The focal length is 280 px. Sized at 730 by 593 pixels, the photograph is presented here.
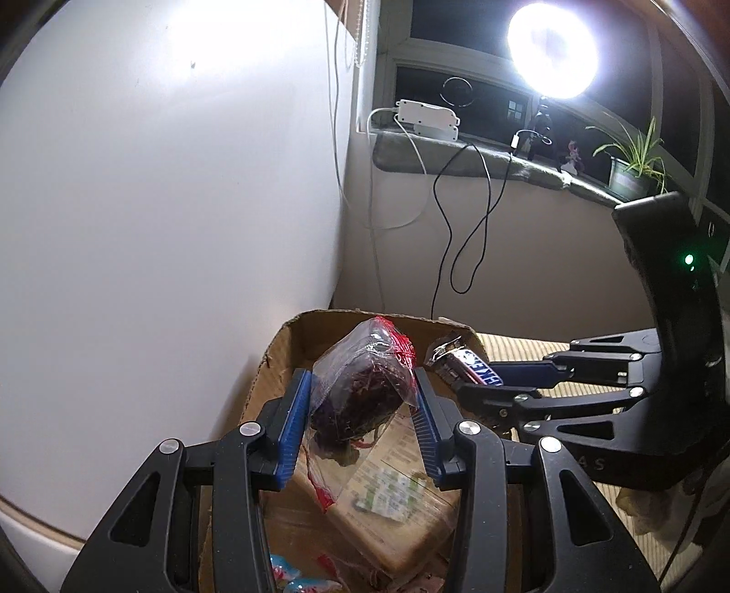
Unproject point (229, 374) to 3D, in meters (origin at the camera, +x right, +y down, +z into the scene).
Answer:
(-0.094, 0.051, 0.184)

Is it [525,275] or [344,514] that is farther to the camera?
[525,275]

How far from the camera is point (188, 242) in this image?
12.5 centimetres

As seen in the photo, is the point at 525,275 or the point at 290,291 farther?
the point at 525,275

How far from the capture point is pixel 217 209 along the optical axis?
14.5 cm

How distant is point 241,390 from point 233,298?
75mm

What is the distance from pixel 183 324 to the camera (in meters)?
0.13

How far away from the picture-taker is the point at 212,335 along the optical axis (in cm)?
16.0

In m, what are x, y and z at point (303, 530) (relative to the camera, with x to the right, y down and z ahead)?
(-0.038, 0.153, 0.141)

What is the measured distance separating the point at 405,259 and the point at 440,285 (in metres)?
0.10

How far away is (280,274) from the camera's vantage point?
273 mm

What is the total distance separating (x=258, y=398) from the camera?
0.576 feet

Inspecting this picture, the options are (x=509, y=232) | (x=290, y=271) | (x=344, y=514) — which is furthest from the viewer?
(x=509, y=232)

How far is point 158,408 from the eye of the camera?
0.350 feet

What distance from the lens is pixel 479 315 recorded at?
0.65 metres

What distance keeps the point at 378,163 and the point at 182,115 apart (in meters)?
0.46

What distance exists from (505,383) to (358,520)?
12.1cm

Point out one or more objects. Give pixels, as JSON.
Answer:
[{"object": "clear bag", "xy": [360, 392]}]
